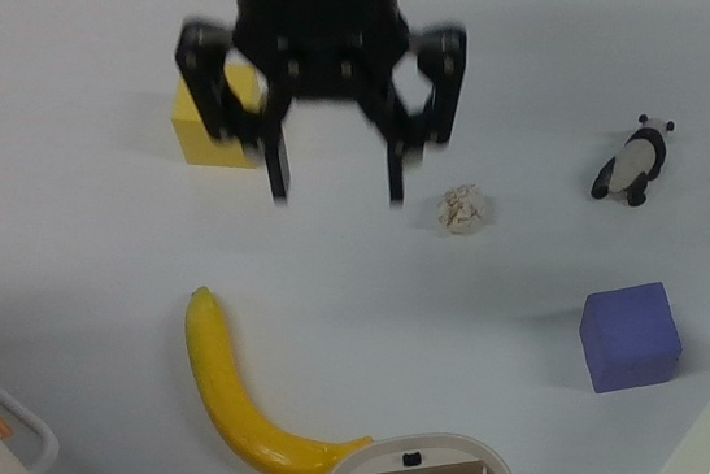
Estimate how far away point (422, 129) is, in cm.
58.7
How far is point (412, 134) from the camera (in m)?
0.596
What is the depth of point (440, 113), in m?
0.578
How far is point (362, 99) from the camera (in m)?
0.565
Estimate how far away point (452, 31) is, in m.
0.561
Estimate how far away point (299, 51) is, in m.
0.550
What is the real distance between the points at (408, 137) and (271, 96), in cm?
7.3
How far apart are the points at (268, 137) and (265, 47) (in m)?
0.055
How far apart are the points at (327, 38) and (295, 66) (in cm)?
3.8
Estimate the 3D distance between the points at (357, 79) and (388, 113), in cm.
2.8
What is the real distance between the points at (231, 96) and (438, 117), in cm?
10.9
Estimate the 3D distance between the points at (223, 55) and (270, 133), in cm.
4.6
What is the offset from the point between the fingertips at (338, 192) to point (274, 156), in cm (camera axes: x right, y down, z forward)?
-2.9, -1.4, -3.4
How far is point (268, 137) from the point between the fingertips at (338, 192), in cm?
5.9
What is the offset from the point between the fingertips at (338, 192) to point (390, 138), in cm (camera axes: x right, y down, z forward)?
3.3, -2.1, -4.7
